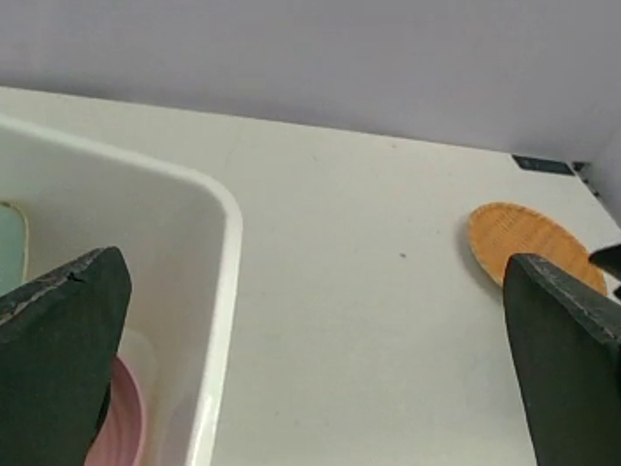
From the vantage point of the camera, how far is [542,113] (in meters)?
0.96

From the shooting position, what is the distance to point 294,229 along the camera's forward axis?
0.70m

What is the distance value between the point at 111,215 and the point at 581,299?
39.5cm

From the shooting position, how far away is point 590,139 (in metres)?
1.03

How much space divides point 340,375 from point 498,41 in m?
0.48

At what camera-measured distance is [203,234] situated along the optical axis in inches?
17.58

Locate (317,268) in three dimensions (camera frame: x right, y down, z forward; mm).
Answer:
(7, 34, 677)

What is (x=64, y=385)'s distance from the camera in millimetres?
122

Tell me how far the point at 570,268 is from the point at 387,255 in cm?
24.2

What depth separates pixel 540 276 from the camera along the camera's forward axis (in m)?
0.12

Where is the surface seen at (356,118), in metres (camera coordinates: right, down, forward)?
(0.059, -0.146, 0.875)

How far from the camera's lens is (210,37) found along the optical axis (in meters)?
0.74

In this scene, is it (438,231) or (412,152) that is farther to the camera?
(412,152)

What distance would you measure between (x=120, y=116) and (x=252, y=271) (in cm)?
23.9

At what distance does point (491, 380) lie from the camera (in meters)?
0.65

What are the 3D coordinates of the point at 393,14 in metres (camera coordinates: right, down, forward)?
(0.095, -0.250, 0.774)

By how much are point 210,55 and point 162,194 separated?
0.35m

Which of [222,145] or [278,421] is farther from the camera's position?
[222,145]

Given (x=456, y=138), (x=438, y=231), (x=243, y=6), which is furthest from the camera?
(x=456, y=138)

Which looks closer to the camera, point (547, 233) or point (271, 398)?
point (271, 398)

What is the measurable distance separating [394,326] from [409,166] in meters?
0.28

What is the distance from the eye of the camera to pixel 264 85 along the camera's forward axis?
801 mm

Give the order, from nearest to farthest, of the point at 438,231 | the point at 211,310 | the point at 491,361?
the point at 211,310
the point at 491,361
the point at 438,231
